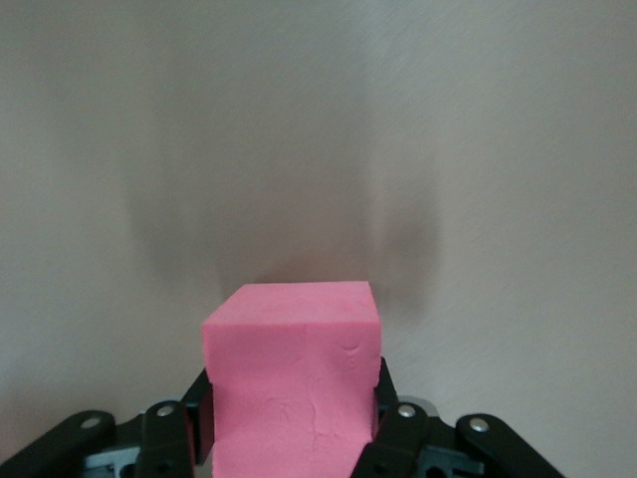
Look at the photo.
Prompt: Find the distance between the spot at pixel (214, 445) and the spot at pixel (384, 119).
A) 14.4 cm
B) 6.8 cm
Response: A

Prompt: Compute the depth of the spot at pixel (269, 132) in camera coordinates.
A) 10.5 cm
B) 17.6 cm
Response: B

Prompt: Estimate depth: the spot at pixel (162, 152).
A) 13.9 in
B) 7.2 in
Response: B

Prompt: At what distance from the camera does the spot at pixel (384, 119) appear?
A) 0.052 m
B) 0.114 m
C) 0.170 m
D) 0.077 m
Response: C

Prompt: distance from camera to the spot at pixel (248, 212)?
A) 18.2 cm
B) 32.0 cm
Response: A

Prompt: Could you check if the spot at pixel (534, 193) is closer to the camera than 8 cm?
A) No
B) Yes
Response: A

